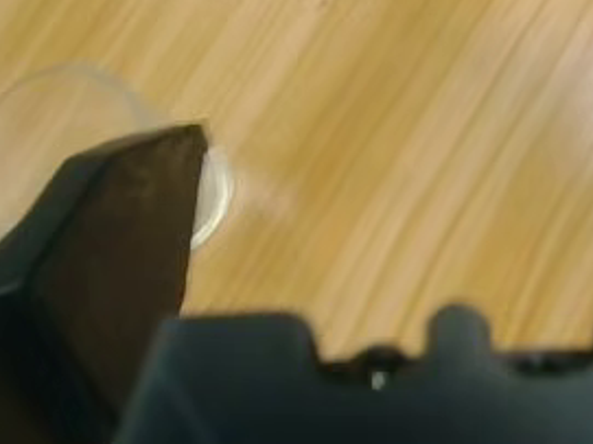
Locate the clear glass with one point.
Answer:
[36, 134]

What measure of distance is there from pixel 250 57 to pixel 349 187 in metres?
0.089

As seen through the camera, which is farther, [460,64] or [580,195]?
[460,64]

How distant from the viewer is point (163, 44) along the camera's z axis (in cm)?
36.6

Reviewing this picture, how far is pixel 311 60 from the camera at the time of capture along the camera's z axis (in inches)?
13.34

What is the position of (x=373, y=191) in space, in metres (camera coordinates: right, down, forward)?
(0.037, -0.015, 0.320)

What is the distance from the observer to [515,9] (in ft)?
1.009

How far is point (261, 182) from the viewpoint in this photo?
339 mm

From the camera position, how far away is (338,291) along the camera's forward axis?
0.320 metres

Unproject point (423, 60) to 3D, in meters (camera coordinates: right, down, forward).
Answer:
(0.063, -0.082, 0.320)

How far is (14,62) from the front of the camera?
1.288ft

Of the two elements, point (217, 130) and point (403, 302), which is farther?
point (217, 130)

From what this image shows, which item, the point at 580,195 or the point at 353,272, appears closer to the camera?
the point at 580,195

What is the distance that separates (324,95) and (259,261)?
8.9cm

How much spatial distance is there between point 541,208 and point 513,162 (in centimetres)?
2.6

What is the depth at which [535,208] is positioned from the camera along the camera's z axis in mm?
293

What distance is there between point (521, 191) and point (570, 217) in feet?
0.085

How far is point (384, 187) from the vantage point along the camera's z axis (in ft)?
1.045
